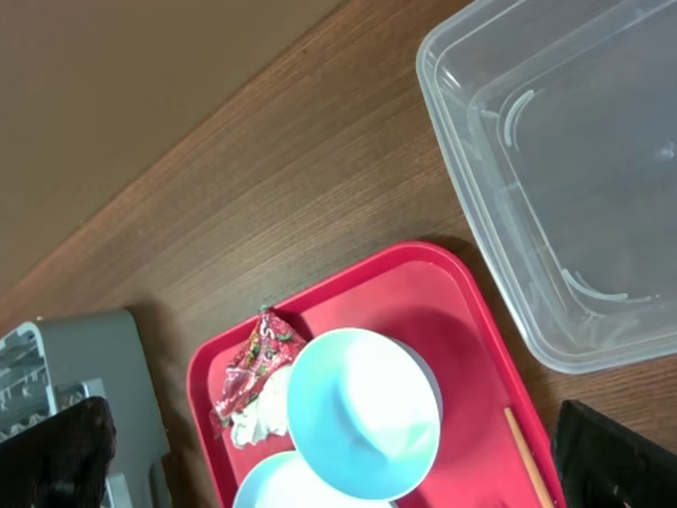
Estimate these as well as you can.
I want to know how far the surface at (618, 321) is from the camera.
about 0.282 m
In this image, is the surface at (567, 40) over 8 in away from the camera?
yes
